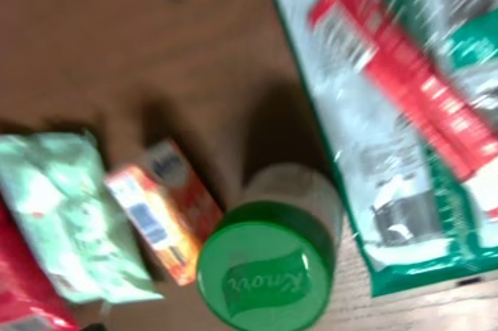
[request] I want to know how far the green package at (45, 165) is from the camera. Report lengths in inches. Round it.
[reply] 10 in
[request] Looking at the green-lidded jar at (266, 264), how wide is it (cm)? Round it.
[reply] 6 cm
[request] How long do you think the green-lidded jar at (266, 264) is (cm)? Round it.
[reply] 10 cm
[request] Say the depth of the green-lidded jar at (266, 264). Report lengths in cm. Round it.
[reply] 20 cm
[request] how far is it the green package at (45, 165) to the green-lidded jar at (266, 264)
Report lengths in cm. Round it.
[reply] 16 cm
